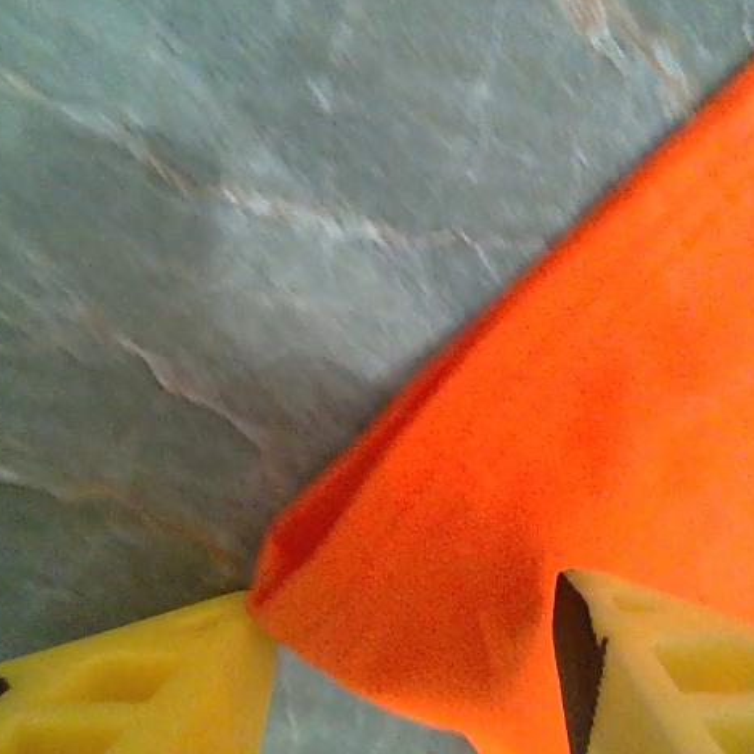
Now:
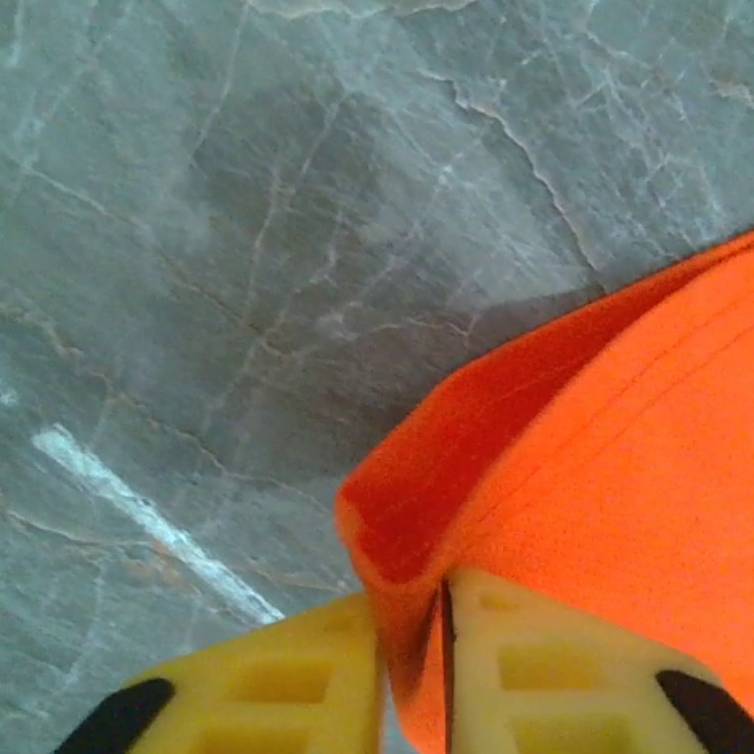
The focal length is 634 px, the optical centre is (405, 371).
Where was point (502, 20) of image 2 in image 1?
out of view
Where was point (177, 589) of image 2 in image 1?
out of view
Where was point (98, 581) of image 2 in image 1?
out of view
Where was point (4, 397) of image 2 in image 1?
out of view
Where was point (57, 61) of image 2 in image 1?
out of view
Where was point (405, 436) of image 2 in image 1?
moved
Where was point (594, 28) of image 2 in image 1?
out of view
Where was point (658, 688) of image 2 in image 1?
on the gripper
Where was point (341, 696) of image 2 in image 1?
on the gripper
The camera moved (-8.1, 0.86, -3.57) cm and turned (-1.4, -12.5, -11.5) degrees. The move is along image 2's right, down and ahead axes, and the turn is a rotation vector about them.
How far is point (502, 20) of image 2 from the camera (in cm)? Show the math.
Match in image 1: out of view, so can't triangulate
Estimated depth ≈ 10.1 cm
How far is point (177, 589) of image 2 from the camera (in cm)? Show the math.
Match in image 1: out of view, so can't triangulate
Estimated depth ≈ 12.1 cm
